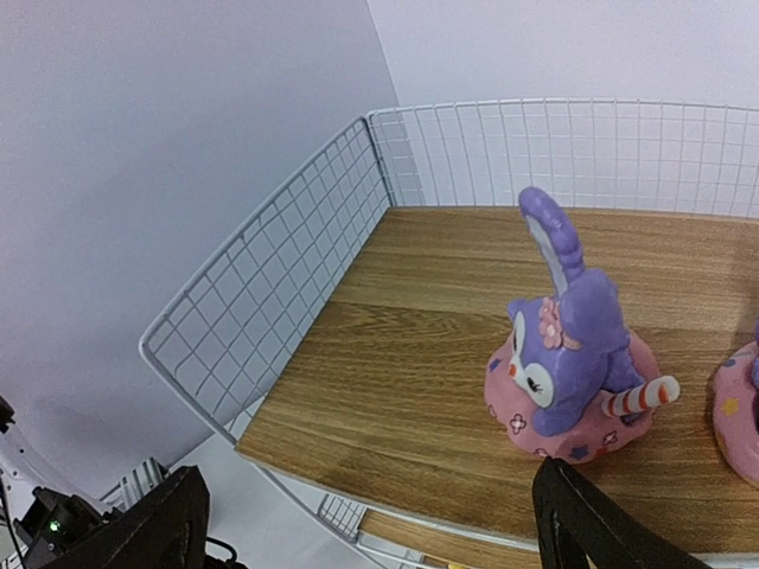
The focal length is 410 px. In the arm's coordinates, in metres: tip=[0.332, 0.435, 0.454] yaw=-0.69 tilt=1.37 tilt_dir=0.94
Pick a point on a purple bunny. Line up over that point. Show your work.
Purple bunny: pixel (571, 332)
Spot straight below the gripper: (404, 534)
Offset right in the picture ≈ 0.057 m
Offset up in the picture ≈ 0.024 m
Picture right, in the arm's axes = (cos(yaw), sin(yaw)) = (cos(-0.69), sin(-0.69)) = (0.771, -0.637)
Picture up, in the arm's axes = (-sin(yaw), cos(yaw)) = (0.637, 0.771)
Move = offset right × picture right + offset up × picture up = 0.057 × (0.771, -0.637) + 0.024 × (0.637, 0.771) = (0.059, -0.018) m
Goal = tip + move = (0.332, 0.435) + (0.059, -0.018) = (0.391, 0.417) m
Length of the move = √(0.059² + (-0.018)²) = 0.062 m
Already lined up (within 0.02 m)? 0.062 ≥ 0.02, so no
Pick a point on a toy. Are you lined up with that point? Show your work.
Toy: pixel (575, 385)
Spot straight below the gripper: (404, 534)
Offset right in the picture ≈ 0.058 m
Offset up in the picture ≈ 0.018 m
Picture right, in the arm's axes = (cos(yaw), sin(yaw)) = (cos(-0.69), sin(-0.69)) = (0.771, -0.637)
Picture up, in the arm's axes = (-sin(yaw), cos(yaw)) = (0.637, 0.771)
Move = offset right × picture right + offset up × picture up = 0.058 × (0.771, -0.637) + 0.018 × (0.637, 0.771) = (0.056, -0.023) m
Goal = tip + move = (0.332, 0.435) + (0.056, -0.023) = (0.388, 0.412) m
Length of the move = √(0.056² + (-0.023)²) = 0.061 m
Lined up (within 0.02 m)? 0.061 ≥ 0.02, so no
